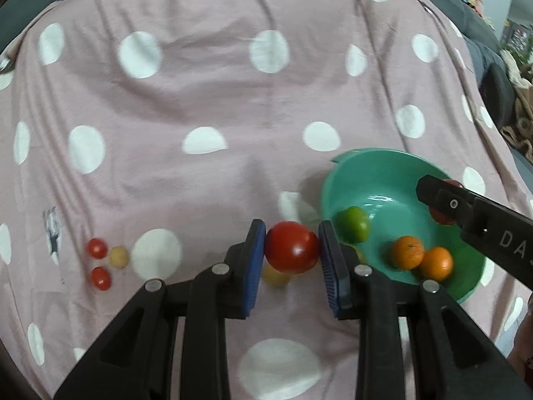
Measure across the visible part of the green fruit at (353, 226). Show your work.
True size ~ 4.3 cm
Edges: (349, 207), (357, 243)
Size in the image = sqrt((357 - 349)**2 + (243 - 207)**2) = 37 px
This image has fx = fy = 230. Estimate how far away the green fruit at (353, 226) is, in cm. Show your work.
Distance = focal length * true size / size in the image = 230 * 4.3 / 37 = 26.7 cm
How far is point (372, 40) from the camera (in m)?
0.406
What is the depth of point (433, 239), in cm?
26.1
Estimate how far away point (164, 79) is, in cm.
26.2
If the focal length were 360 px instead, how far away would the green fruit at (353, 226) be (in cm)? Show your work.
Distance = focal length * true size / size in the image = 360 * 4.3 / 37 = 41.8 cm
